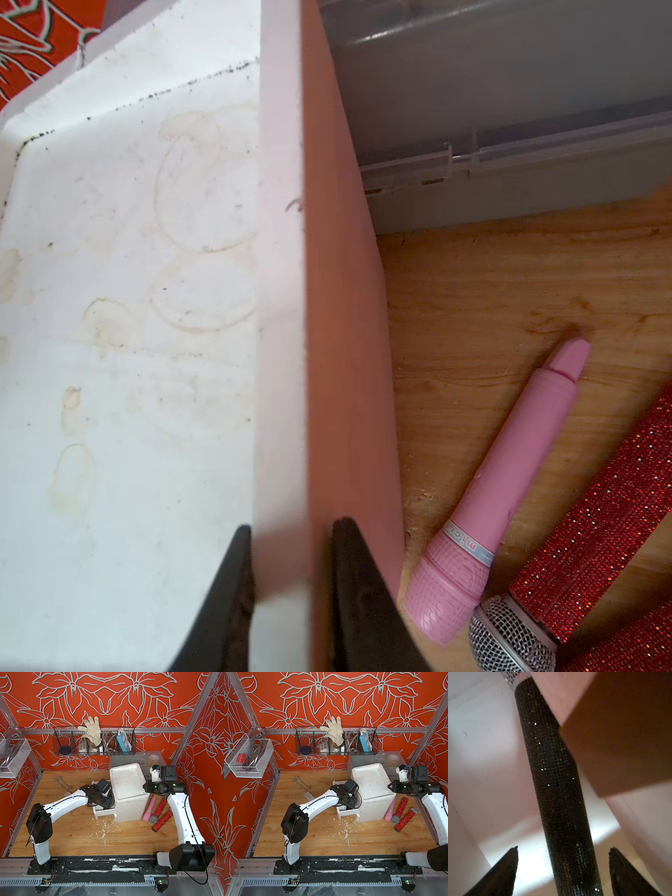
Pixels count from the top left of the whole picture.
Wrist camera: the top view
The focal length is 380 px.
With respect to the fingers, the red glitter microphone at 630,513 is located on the right.
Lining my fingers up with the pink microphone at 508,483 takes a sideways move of 6.0 inches right.
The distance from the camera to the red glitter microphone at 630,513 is 9.7 inches.
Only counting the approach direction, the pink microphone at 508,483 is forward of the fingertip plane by 5.4 inches.
